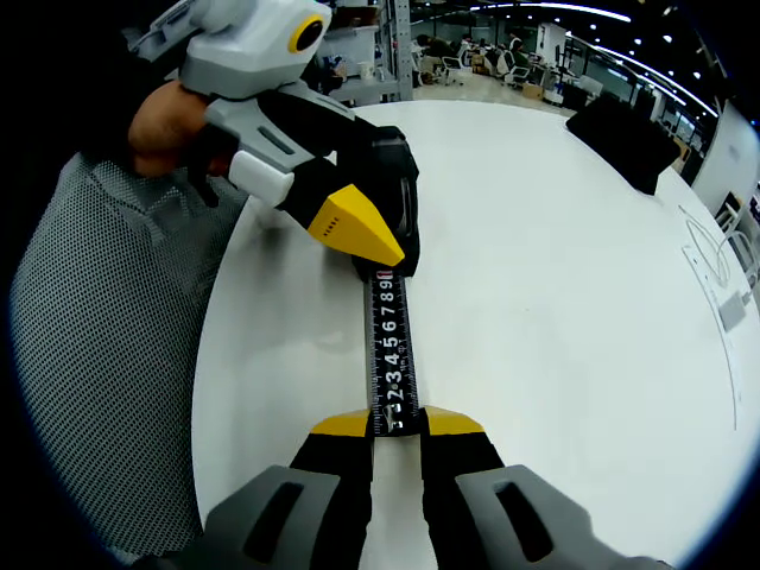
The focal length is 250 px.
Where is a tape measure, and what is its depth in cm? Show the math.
Location: (388, 335)
Opposite edges: (368, 354), (412, 351)
Size in pixels = √((412 - 368)² + (354 - 351)²) = 44 px
Actual size ≈ 2.3 cm
Distance = focal length × actual size / size in pixels = 250 × 2.3 / 44 = 13.1 cm
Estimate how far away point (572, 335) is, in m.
0.135
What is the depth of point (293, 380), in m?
0.138
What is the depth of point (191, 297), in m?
0.182
